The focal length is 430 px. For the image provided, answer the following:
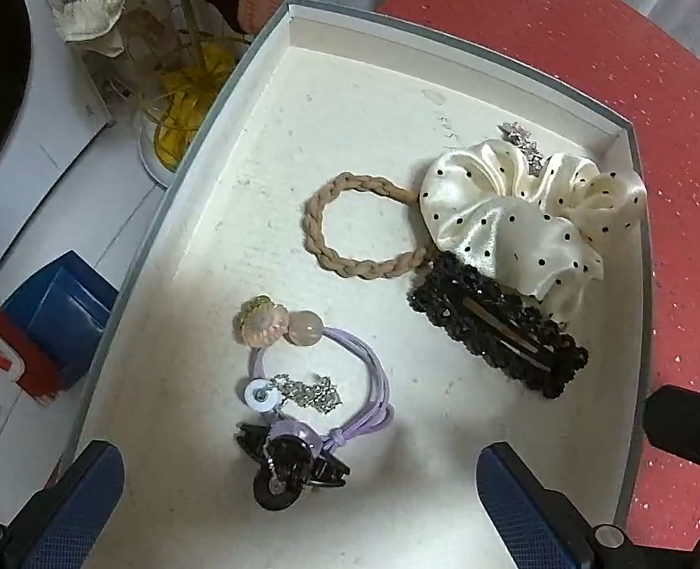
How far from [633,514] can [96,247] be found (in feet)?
2.992

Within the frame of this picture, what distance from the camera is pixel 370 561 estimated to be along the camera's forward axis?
143 millimetres

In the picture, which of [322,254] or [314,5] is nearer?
[322,254]

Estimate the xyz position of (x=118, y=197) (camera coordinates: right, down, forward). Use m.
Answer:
(-0.483, -0.193, 0.799)

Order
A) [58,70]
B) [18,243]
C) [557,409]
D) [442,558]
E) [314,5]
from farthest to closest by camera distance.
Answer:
[18,243] > [58,70] > [314,5] > [557,409] > [442,558]

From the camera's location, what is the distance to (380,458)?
156mm

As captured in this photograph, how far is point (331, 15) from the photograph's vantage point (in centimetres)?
20.4

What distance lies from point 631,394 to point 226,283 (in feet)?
0.599

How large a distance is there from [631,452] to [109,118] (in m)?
1.049

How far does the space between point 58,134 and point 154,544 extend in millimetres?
857

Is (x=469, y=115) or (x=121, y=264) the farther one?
(x=121, y=264)

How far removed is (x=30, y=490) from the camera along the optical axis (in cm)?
58.7

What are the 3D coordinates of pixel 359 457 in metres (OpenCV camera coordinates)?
(0.004, 0.066, 0.155)

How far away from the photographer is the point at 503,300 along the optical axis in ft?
0.534

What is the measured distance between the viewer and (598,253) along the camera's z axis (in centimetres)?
15.8

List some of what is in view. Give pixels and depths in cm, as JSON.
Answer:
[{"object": "tray", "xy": [635, 333], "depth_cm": 16.6}]

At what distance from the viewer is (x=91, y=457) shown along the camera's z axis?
0.082m

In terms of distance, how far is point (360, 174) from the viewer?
0.198 m
